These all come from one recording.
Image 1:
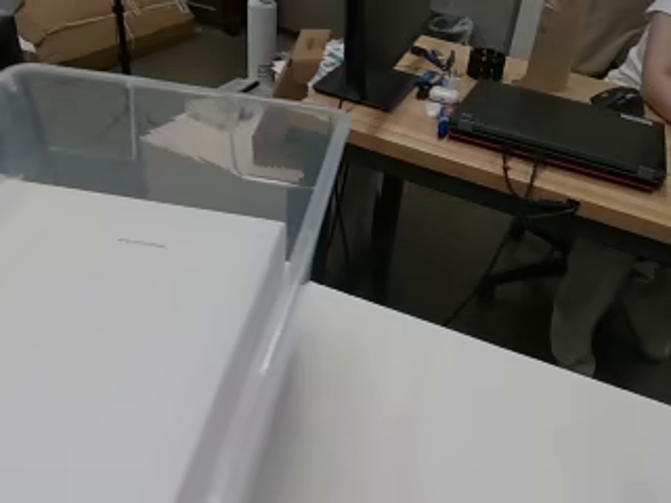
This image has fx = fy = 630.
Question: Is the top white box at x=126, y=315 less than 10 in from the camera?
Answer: No.

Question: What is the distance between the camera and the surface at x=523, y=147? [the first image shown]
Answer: Approximately 42.1 in.

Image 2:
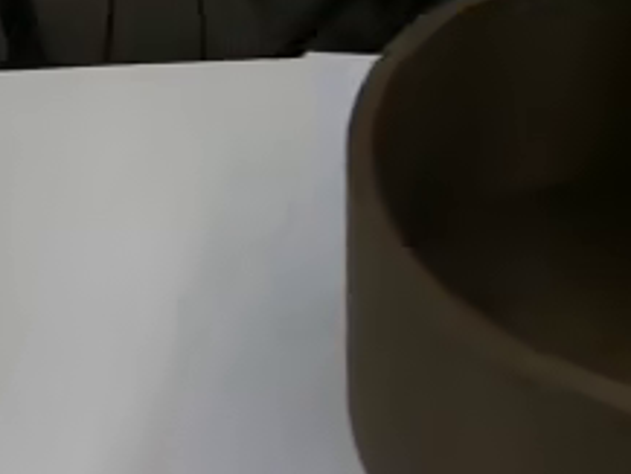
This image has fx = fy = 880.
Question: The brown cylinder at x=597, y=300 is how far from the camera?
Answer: Close to 14.4 in.

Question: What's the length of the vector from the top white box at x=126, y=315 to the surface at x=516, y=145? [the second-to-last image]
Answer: Looks like 32.9 in.

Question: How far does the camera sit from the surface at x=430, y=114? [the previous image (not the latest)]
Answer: Looks like 46.3 in.

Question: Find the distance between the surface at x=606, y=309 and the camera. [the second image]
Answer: Maybe 14.3 in.

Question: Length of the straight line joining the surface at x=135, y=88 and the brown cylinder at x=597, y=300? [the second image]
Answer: I'd say 13.2 in.

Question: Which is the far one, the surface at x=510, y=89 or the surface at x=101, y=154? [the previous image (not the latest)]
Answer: The surface at x=510, y=89 is more distant.

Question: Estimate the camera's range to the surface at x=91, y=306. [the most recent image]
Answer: About 17.6 in.

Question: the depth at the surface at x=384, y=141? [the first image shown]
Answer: Somewhere near 43.1 in.

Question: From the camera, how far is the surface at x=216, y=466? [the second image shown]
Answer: 15.0 in, roughly.

